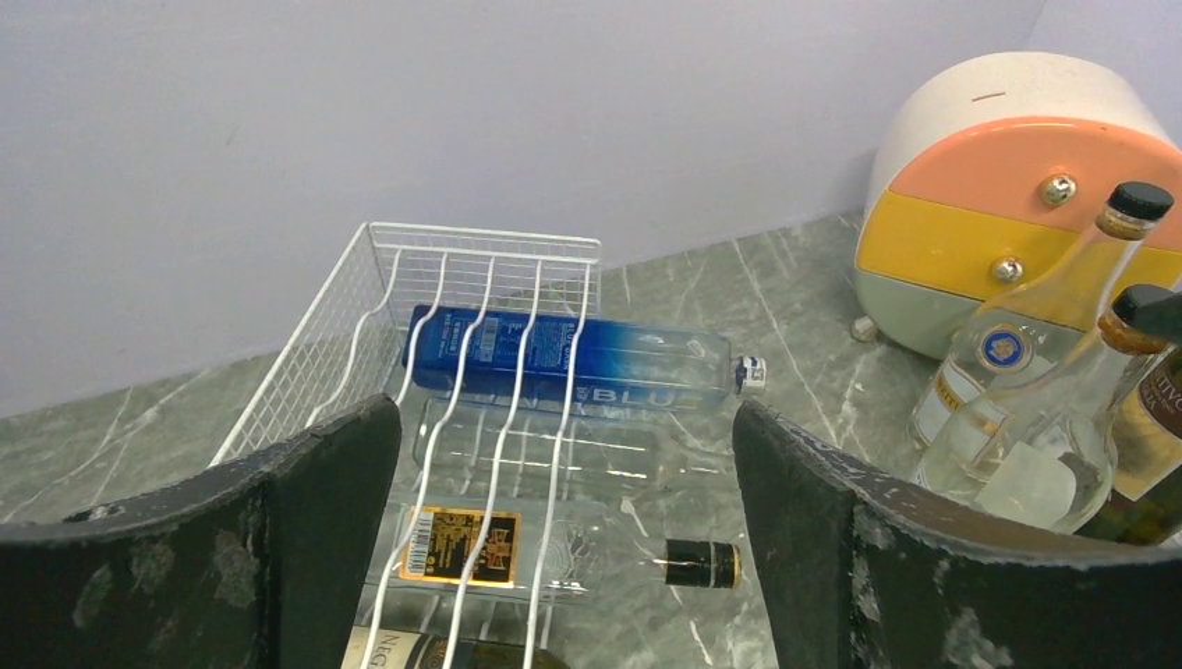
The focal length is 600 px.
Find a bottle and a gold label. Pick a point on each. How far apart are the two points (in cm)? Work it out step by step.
Bottle: pixel (1027, 324), depth ≈ 41.1 cm
Gold label: pixel (445, 533), depth ≈ 38.3 cm
Gap across the image ≈ 41.7 cm
Depth gap = 41.1 - 38.3 = 2.8 cm
Straight-line distance = √(gap across the image² + depth gap²) = √(41.7² + 2.8²) = 41.8 cm
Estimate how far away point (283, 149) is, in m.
0.493
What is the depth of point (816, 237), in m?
0.754
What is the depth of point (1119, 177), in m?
0.429
